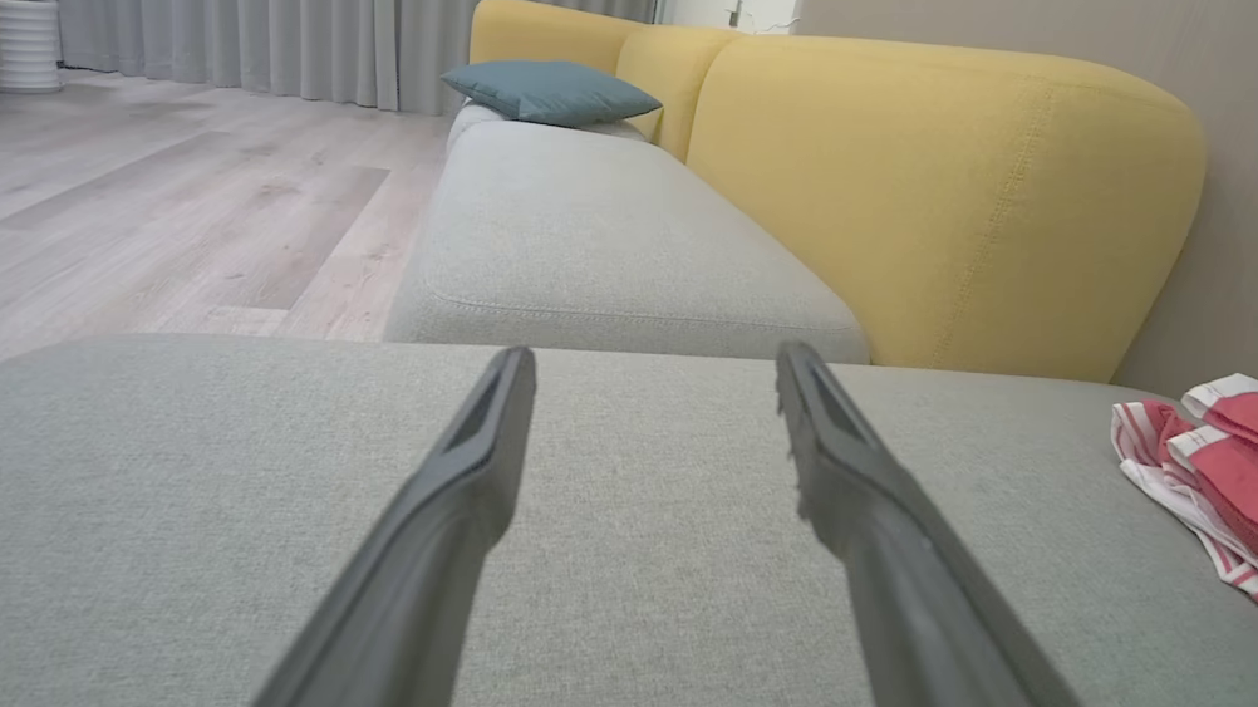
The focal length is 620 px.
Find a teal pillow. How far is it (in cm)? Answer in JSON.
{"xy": [559, 92], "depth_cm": 166.5}
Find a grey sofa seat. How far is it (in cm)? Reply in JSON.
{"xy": [581, 253], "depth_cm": 72.2}
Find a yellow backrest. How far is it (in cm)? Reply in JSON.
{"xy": [972, 180], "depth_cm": 67.6}
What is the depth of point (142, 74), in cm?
315.2
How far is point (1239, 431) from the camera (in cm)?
36.7
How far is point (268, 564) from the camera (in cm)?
25.4
